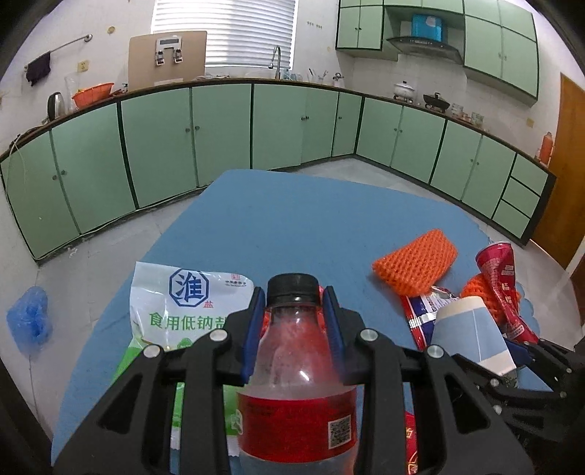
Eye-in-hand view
(1) Which has the larger depth value, pixel <180, 282> or pixel <222, 162>? Answer in JSON.
Solution: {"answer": "pixel <222, 162>"}
(2) How far is pixel <440, 318> from me, looking through this camera (mm)? Answer in JSON.
Solution: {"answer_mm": 151}
(3) Please identify which of pixel <394, 335> and pixel <277, 78> is nearest the camera. Answer in JSON.
Solution: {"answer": "pixel <394, 335>"}
(4) Find the distance between pixel <277, 78> and pixel <200, 176>. Measure in mm. Answer in JSON.
Solution: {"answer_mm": 1197}
